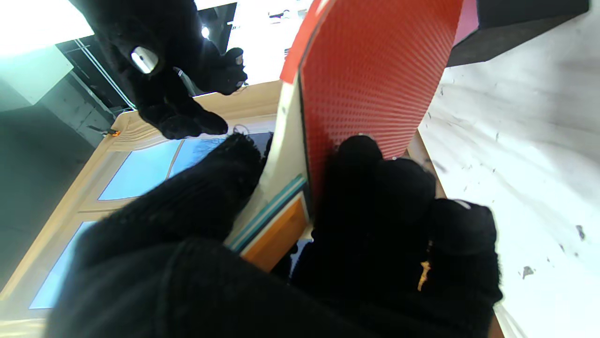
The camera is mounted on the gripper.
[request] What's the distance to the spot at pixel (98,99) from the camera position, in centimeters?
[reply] 256.3 cm.
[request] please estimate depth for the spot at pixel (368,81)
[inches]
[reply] 4.0 in.
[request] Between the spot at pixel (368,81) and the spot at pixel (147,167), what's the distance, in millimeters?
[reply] 855 mm.
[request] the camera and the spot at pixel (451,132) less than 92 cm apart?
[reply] Yes.
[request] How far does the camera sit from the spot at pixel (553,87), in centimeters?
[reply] 21.8 cm.
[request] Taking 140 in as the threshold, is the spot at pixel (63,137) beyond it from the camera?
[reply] No.
